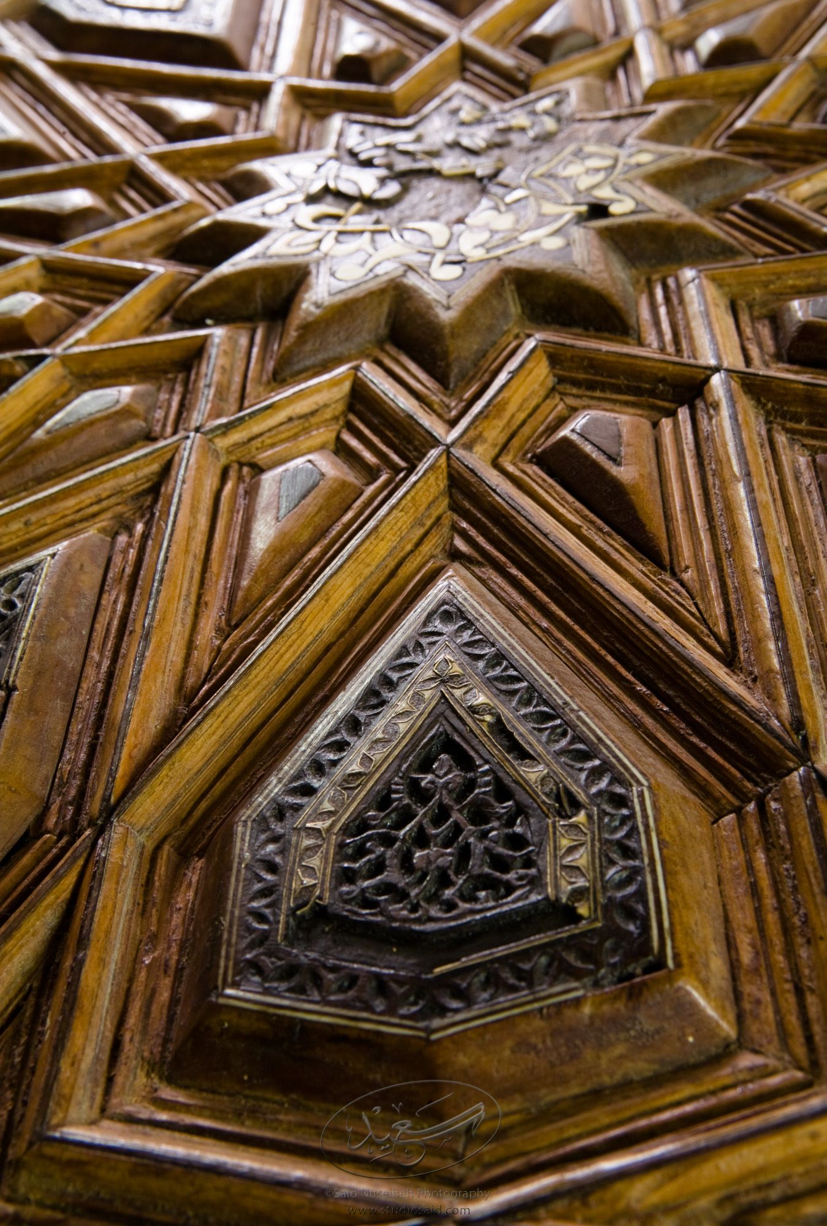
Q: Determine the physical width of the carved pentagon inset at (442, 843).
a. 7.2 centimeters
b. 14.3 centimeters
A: a
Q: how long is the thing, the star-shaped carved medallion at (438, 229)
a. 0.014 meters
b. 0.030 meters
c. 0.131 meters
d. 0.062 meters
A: c
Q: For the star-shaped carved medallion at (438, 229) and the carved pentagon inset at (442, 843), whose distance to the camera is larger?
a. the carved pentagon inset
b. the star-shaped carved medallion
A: b
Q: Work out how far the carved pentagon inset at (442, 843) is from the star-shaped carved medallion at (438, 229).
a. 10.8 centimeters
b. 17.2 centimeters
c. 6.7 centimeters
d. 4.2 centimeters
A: b
